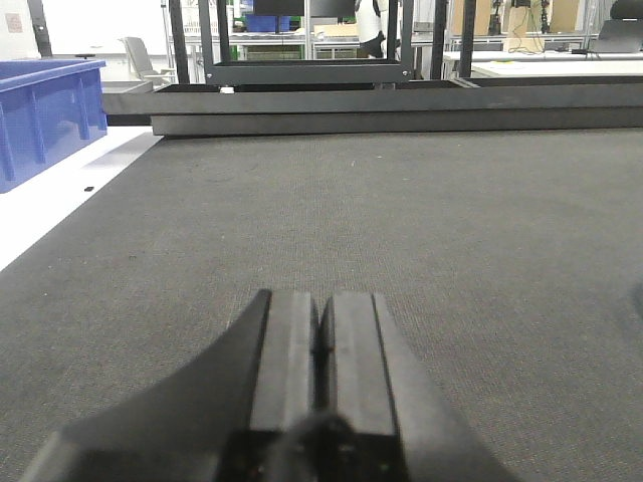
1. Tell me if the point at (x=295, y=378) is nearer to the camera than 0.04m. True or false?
false
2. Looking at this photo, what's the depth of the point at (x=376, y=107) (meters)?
0.942
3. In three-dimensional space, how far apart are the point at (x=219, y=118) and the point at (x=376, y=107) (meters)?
0.297
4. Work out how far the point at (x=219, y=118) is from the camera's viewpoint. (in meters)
0.942
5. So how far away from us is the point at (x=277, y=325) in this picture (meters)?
0.097
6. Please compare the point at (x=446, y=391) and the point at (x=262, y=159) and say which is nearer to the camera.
point at (x=446, y=391)
